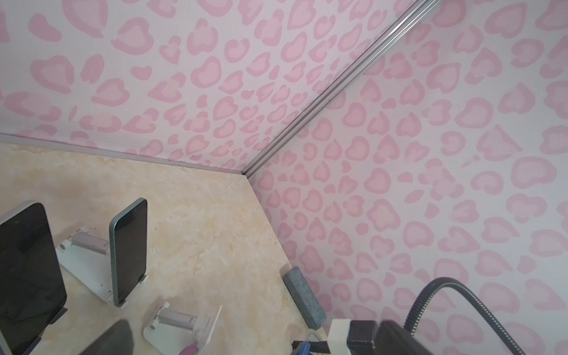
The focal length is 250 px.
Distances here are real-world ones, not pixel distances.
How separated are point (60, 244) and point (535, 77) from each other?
0.959 m

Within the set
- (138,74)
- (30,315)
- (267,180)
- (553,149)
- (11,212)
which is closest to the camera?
(11,212)

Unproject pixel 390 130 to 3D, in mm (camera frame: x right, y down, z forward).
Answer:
(295, -124, 765)

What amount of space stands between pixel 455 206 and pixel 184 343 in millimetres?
686

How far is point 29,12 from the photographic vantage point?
0.301 m

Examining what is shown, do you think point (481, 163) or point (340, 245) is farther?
point (340, 245)

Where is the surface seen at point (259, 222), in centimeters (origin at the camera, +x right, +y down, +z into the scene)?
(-8.4, 14.0, 82.2)

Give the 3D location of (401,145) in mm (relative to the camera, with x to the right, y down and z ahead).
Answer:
(320, -82, 749)

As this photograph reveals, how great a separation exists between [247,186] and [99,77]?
0.548 meters

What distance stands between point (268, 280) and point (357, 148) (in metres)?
0.454

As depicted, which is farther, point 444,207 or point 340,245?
point 340,245

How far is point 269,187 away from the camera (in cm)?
94.6

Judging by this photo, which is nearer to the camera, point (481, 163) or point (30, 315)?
point (30, 315)

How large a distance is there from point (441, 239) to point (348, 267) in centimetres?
25.4

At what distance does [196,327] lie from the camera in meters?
0.376

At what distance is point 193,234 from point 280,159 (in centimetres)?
44.8

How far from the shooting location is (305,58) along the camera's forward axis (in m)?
0.672

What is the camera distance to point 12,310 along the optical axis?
20.1cm

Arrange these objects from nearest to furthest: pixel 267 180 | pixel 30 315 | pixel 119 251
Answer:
1. pixel 30 315
2. pixel 119 251
3. pixel 267 180

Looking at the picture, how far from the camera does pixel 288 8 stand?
20.75 inches

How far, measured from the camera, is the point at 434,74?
71.9 cm

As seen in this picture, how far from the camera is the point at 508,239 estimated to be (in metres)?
0.635

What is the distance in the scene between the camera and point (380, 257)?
764 millimetres
